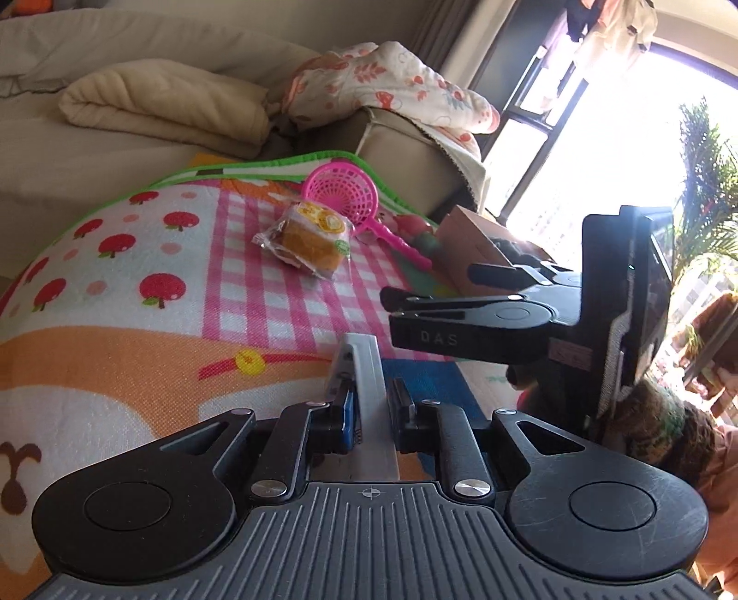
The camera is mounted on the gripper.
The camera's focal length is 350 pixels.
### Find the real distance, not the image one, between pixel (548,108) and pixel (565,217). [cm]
roughly 96 cm

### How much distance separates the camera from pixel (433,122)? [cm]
roughly 54 cm

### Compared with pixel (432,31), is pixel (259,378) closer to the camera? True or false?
true

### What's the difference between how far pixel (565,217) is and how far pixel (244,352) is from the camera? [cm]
roughly 214 cm

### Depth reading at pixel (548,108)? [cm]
roughly 226 cm

